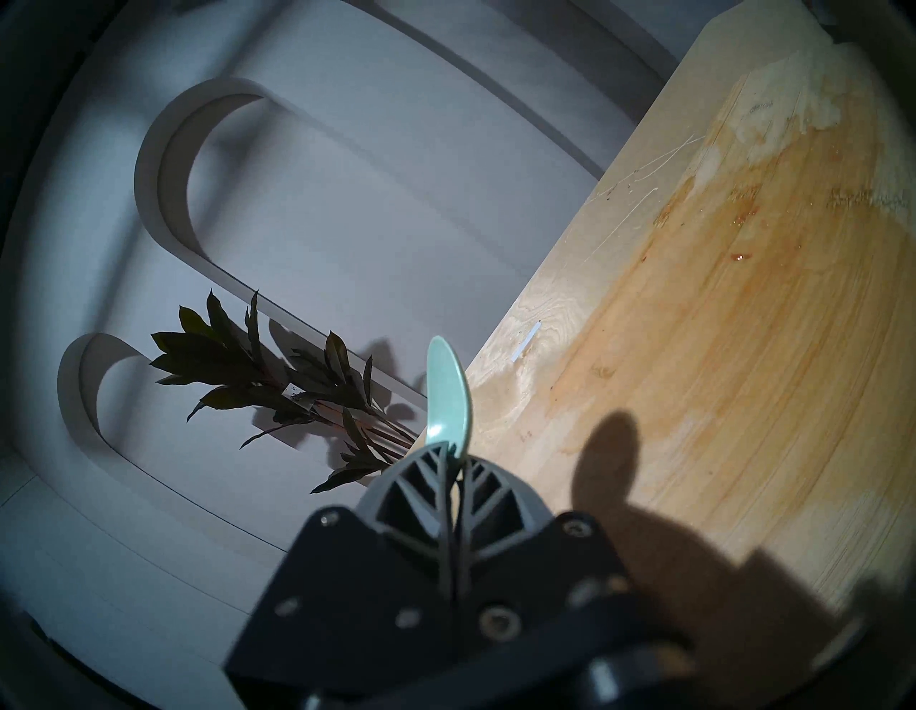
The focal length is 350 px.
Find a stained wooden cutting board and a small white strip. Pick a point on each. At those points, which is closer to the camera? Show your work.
Stained wooden cutting board: at (726, 412), depth ≈ 10.5 cm
Small white strip: at (535, 329), depth ≈ 32.0 cm
Depths: 10.5 < 32.0
Closer to the camera: stained wooden cutting board
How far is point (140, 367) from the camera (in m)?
1.594
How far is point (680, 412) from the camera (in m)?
0.122
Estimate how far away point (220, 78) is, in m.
1.179
